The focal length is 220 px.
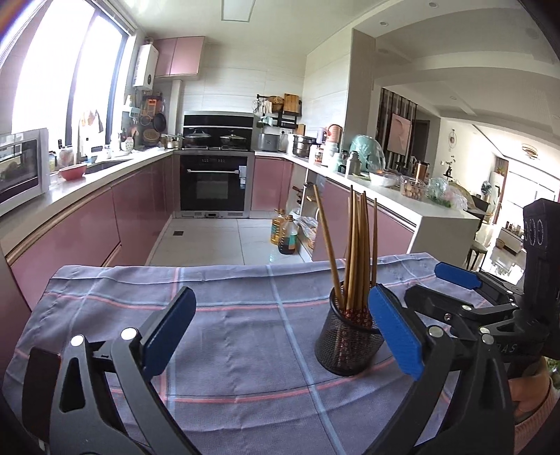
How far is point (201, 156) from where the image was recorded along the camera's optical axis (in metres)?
2.124

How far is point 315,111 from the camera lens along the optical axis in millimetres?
2235

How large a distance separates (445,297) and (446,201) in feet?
3.789

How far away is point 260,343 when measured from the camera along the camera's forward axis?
0.848ft

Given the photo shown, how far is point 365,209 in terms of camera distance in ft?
0.885

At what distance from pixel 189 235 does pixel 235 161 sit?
92.6 centimetres

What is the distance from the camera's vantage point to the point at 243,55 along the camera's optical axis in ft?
7.101

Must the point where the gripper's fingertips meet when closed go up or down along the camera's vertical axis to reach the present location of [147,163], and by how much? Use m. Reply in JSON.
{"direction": "up", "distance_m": 0.493}

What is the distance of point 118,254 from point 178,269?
2.827 ft

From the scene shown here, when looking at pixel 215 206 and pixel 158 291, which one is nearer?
pixel 158 291

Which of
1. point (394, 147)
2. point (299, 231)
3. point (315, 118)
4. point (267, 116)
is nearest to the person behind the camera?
point (299, 231)

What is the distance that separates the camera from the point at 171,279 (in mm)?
339

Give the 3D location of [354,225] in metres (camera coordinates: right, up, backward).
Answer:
(0.091, 0.001, -0.258)

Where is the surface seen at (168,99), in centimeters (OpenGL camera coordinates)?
(-147.2, 164.5, -216.3)

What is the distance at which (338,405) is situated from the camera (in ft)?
0.579

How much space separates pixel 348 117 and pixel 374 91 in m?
1.938

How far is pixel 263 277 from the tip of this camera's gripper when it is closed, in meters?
0.260

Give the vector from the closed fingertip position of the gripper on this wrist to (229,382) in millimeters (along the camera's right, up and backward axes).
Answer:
(-60, -144, -64)

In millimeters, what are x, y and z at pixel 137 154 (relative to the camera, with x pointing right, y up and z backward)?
(-1307, 649, -1554)

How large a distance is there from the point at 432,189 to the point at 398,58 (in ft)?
7.097

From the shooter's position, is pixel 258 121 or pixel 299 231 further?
pixel 258 121

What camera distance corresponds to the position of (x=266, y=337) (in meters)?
0.270

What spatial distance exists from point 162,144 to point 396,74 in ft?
10.765

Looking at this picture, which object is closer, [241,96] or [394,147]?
[241,96]

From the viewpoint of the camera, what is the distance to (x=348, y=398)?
184 mm

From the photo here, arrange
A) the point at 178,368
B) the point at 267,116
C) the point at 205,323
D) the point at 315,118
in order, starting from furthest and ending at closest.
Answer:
the point at 267,116
the point at 315,118
the point at 205,323
the point at 178,368

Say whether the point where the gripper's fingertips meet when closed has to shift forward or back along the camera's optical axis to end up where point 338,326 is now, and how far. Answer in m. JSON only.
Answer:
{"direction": "forward", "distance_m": 0.076}
